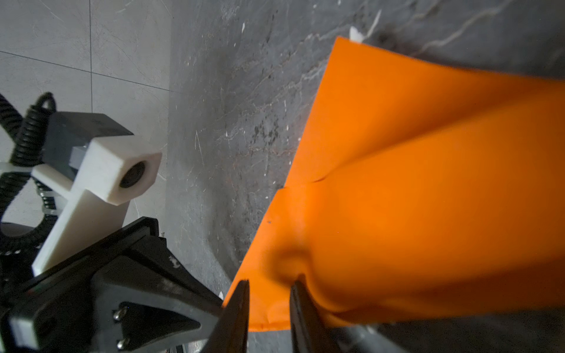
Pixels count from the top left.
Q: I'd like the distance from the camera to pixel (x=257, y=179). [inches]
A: The z-distance from the camera to pixel (x=257, y=179) is 5.2 in.
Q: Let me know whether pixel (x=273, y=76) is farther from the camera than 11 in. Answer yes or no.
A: No
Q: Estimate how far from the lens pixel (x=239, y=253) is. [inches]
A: The distance between the lens and pixel (x=239, y=253) is 6.0 in.
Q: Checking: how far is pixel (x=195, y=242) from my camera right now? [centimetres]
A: In camera coordinates, pixel (x=195, y=242) has a depth of 27.0 cm.
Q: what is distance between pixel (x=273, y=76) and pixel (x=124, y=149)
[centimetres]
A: Measured point to point, pixel (x=273, y=76) and pixel (x=124, y=149) are 8.8 cm apart.
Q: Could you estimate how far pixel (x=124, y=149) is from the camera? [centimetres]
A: Relative to the camera, pixel (x=124, y=149) sits at a depth of 10.0 cm.
